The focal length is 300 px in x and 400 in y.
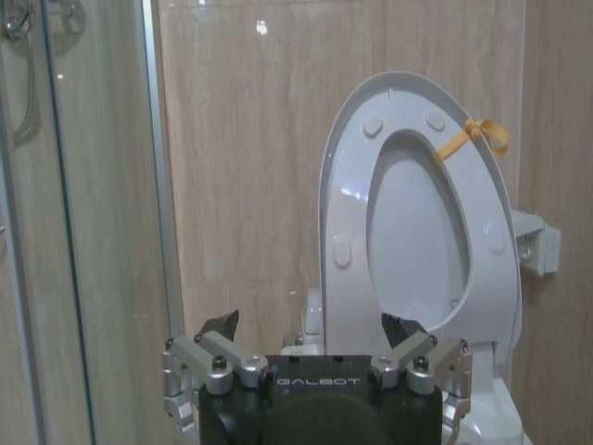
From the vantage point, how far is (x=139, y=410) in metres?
0.791

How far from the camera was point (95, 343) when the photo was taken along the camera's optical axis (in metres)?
0.584

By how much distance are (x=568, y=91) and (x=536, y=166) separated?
0.530 feet

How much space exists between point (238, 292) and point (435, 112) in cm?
64.0

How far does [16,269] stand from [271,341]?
622mm

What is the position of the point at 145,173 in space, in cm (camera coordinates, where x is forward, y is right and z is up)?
(80.4, -42.0, 11.3)

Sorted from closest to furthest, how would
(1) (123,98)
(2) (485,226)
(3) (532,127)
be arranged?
1. (2) (485,226)
2. (1) (123,98)
3. (3) (532,127)

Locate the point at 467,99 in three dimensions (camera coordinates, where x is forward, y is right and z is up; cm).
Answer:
(88.5, 50.0, 29.1)

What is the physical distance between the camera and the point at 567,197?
29.87 inches

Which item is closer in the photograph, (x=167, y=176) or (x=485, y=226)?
(x=485, y=226)

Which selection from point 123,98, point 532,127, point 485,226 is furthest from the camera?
point 532,127

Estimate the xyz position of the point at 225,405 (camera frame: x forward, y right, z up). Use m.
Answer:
(0.127, -0.032, -0.056)

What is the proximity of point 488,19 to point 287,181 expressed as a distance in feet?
2.250

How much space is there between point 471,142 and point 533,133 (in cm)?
42.4

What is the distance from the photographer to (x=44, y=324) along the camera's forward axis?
460mm

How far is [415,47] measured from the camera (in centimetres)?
85.9

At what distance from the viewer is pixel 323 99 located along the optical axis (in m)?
0.865

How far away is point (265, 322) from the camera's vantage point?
3.002 ft

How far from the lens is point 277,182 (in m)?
0.883

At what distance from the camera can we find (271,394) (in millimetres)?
126

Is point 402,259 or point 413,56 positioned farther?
point 413,56

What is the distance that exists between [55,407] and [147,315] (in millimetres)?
335
